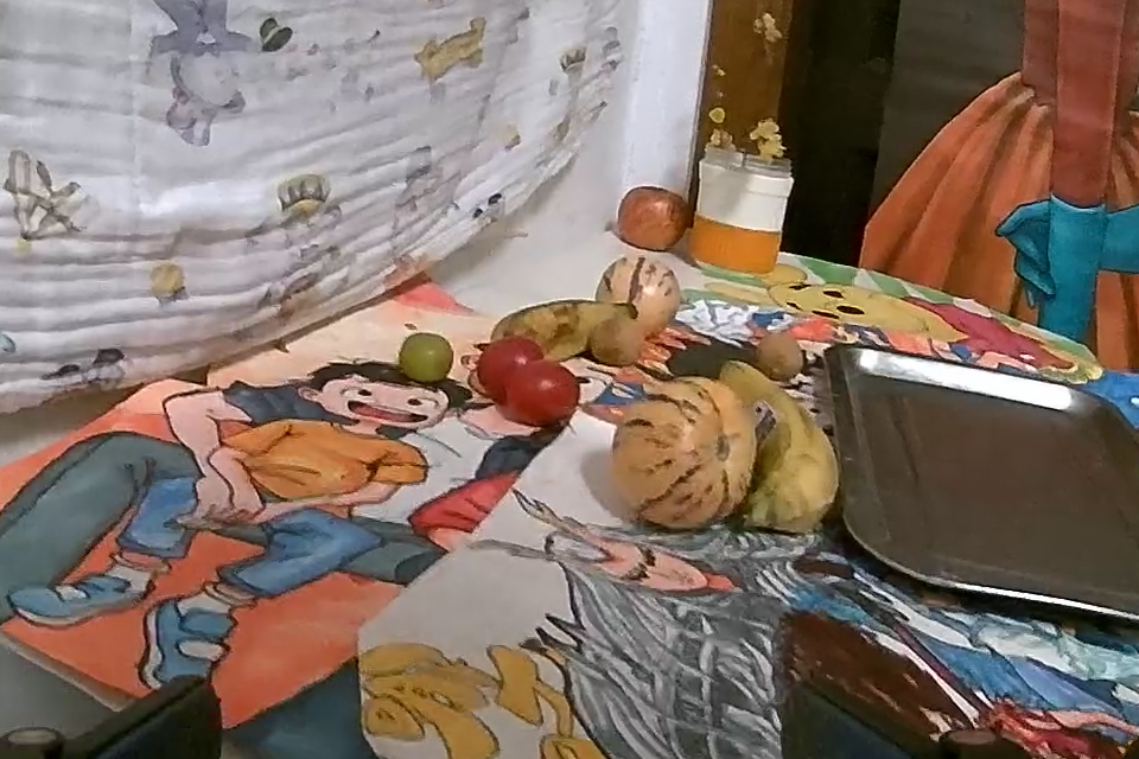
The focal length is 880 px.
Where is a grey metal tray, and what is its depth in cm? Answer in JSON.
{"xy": [977, 480], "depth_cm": 39.2}
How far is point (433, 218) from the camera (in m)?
0.488
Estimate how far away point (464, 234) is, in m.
0.530
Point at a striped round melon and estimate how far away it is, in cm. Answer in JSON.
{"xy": [686, 444], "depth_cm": 29.1}
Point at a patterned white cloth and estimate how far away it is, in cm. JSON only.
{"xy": [20, 26], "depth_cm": 22.2}
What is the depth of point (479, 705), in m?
0.201
